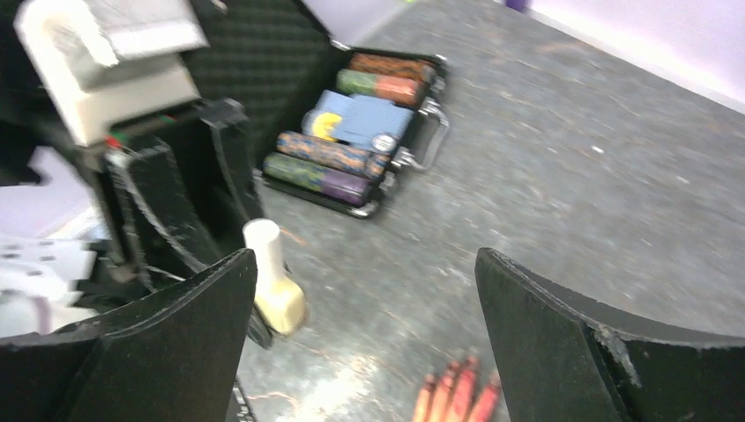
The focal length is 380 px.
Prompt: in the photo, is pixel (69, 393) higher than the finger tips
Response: no

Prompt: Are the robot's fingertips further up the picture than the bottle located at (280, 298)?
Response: yes

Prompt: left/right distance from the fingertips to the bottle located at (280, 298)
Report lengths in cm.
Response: 4.5 cm left

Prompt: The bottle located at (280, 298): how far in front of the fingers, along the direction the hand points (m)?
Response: approx. 0.007 m

